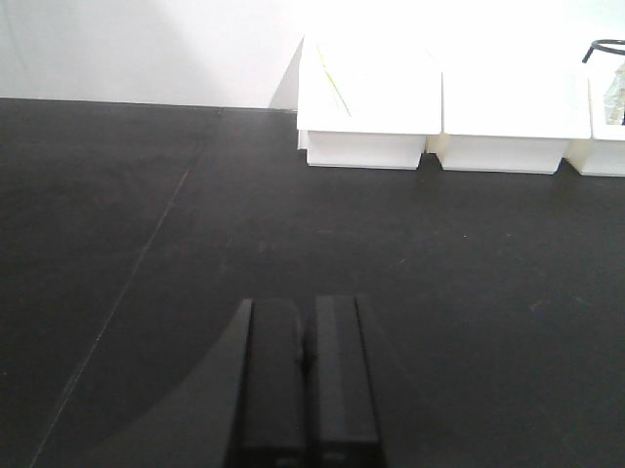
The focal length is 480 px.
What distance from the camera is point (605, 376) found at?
0.310 m

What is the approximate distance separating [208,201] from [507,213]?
29.5 cm

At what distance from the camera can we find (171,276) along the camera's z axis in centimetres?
37.7

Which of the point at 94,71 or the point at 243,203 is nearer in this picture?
the point at 243,203

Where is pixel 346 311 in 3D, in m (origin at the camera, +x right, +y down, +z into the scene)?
(0.010, 0.022, 0.107)

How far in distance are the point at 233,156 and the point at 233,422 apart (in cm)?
51.8

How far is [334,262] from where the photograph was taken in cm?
39.8

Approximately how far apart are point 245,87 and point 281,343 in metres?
0.672

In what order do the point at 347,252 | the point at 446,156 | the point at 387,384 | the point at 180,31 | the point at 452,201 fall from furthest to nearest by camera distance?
the point at 180,31, the point at 446,156, the point at 452,201, the point at 347,252, the point at 387,384

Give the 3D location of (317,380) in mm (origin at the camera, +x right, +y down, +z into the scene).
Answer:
(3, 30, 85)

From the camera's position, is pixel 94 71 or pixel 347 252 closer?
pixel 347 252

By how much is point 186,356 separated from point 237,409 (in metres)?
0.251

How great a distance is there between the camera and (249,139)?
61.7 centimetres

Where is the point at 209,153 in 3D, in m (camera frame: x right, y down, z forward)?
(-0.111, -0.070, 0.581)

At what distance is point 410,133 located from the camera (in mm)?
511

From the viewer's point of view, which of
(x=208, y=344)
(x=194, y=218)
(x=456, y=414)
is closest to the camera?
(x=456, y=414)

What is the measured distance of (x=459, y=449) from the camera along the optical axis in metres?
0.067

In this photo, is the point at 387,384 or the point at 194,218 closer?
the point at 387,384

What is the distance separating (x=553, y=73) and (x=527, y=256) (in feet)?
0.788

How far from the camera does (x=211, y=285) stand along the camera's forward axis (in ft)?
1.213

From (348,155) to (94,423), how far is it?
0.373 metres

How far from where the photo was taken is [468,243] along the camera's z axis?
430mm

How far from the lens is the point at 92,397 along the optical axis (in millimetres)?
281
